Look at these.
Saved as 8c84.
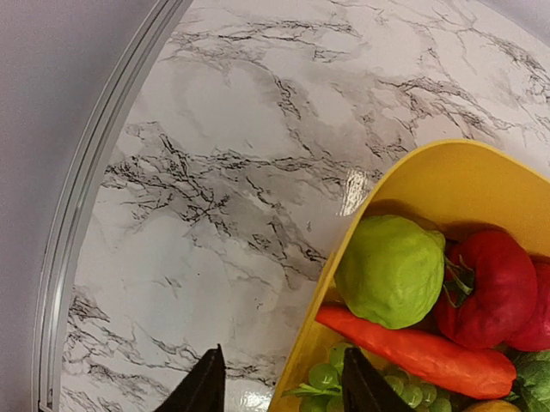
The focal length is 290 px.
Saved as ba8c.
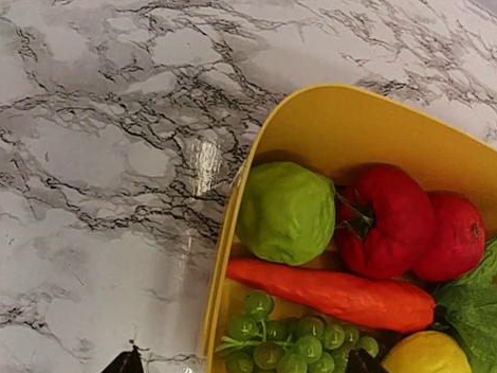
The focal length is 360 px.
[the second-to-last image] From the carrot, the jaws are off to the left as seen in the photo.
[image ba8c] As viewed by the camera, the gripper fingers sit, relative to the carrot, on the left.
